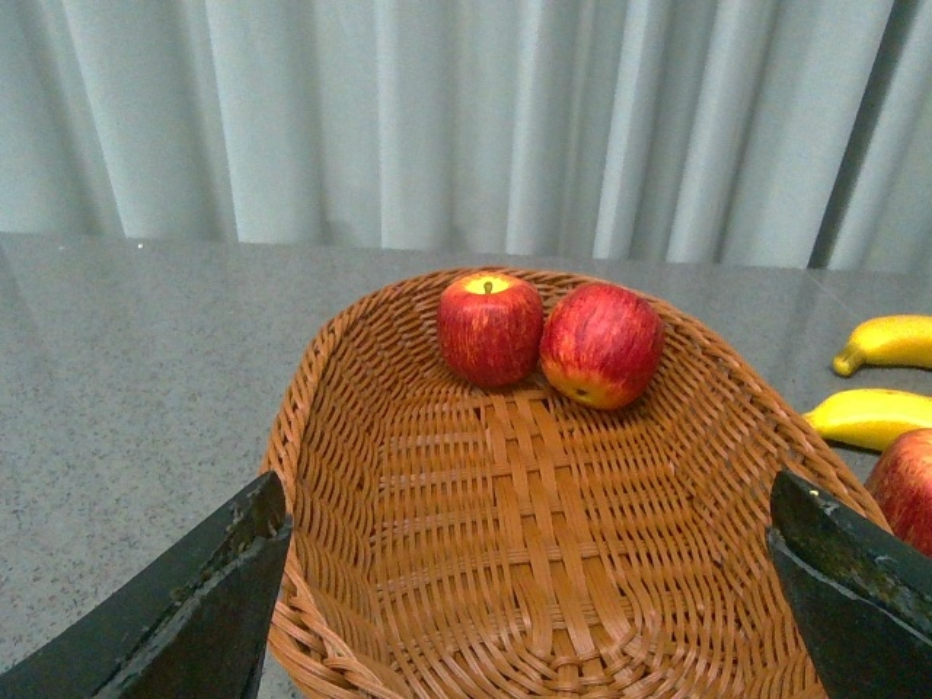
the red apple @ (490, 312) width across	2.5 inches
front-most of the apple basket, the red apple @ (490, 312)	the apple basket
